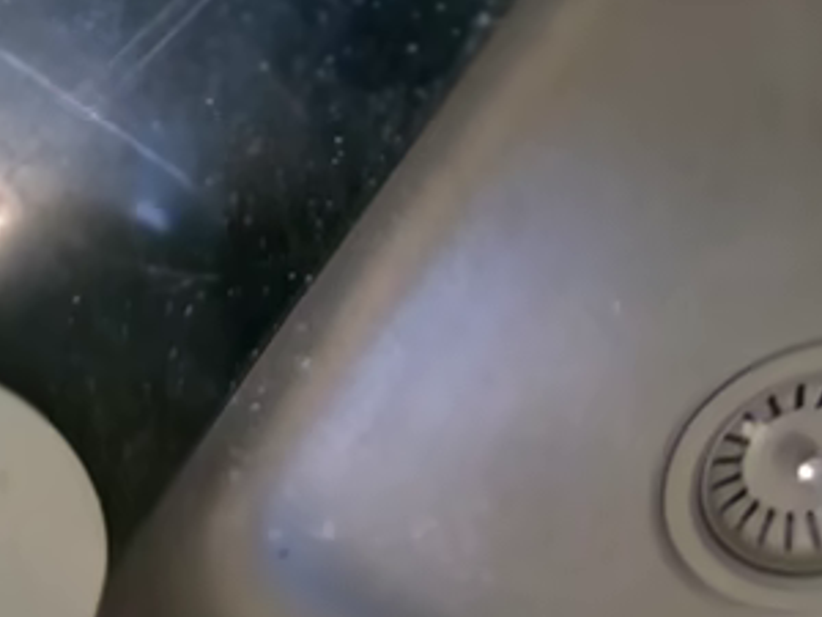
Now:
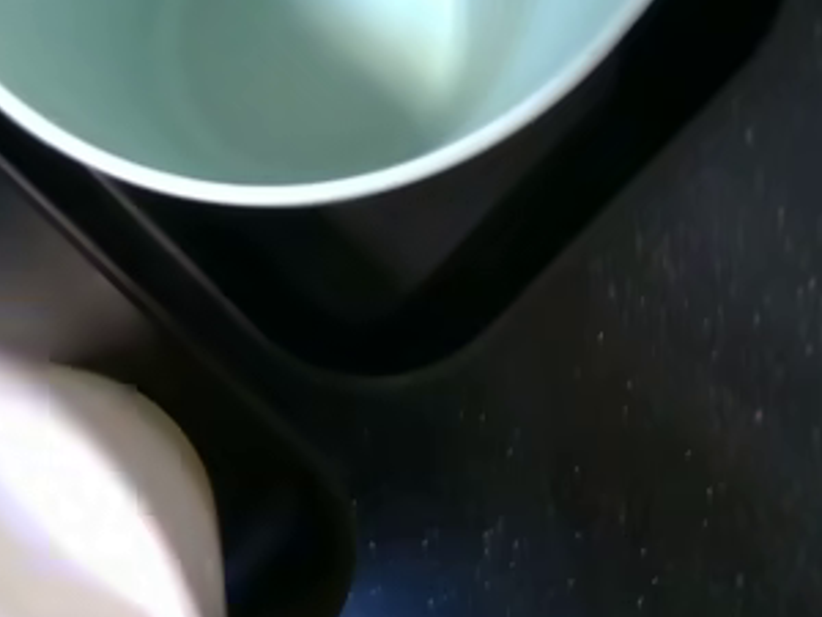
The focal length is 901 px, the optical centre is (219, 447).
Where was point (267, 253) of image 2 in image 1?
out of view
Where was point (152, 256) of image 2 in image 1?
out of view
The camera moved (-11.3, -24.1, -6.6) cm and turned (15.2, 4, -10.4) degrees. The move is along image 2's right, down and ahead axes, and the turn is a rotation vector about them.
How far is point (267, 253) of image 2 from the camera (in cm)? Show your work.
In image 1: out of view, so can't triangulate
Depth by eye ≈ 16.9 cm
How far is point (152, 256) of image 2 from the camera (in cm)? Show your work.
In image 1: out of view, so can't triangulate
Depth by eye ≈ 17.1 cm
